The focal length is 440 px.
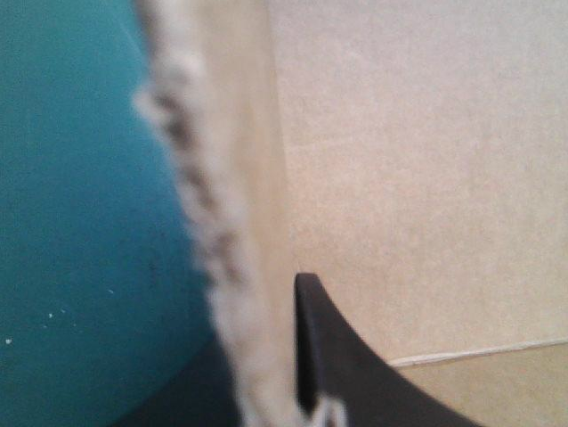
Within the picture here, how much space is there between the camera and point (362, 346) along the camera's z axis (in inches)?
3.27

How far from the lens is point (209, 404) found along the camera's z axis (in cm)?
6.5

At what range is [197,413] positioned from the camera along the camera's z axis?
0.204ft

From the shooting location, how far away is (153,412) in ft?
0.205

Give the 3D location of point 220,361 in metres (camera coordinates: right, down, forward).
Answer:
(-0.011, 0.026, 0.079)

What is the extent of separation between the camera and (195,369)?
76 mm

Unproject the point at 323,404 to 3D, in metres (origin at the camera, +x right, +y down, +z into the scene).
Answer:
(0.006, 0.027, 0.065)

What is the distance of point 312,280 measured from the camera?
0.111m

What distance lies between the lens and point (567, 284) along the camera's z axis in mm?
284

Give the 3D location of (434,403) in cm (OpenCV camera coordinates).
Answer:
(2.1, 2.7, 6.5)

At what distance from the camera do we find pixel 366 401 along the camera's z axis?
65 millimetres

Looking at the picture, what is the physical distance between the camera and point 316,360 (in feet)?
0.257
